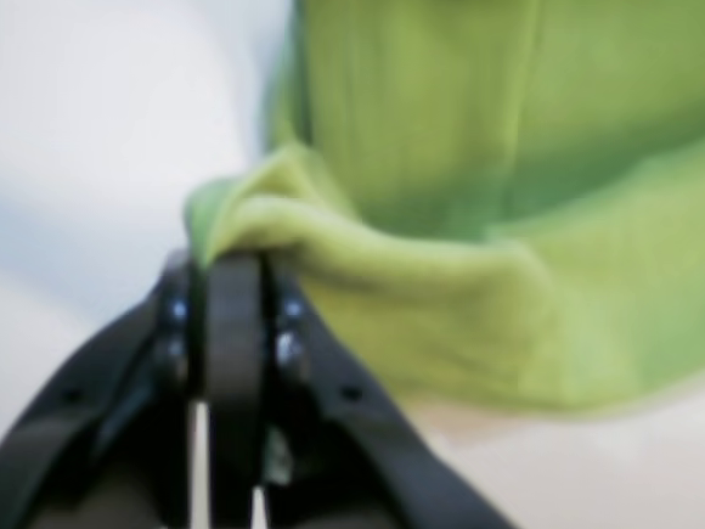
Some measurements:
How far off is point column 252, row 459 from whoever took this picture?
3.7 in

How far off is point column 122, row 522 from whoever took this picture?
3.3 in

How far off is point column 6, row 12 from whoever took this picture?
10.6 in

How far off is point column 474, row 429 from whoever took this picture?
10.5 in

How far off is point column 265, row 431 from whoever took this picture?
3.8 in

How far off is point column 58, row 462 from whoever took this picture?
2.7 in

